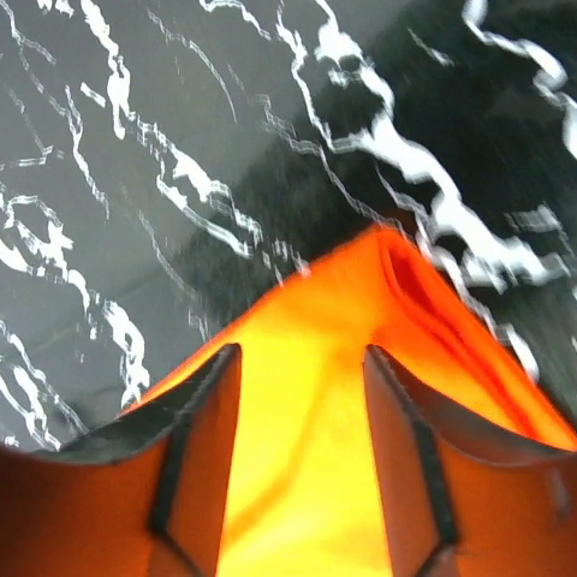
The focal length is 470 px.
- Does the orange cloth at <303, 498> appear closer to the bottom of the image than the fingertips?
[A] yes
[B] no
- A
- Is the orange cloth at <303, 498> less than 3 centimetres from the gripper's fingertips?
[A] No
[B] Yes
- A
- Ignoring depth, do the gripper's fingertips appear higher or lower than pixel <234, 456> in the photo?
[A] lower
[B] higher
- B
